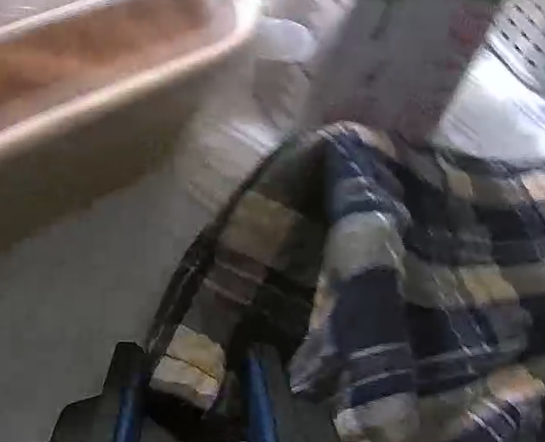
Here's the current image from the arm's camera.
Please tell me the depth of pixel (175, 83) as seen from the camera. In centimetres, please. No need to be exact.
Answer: 12
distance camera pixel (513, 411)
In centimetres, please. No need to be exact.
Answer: 13
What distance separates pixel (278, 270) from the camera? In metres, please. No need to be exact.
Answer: 0.14
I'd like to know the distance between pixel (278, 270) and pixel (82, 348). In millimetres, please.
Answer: 56
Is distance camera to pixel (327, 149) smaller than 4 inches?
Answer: no
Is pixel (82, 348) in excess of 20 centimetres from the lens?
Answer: no
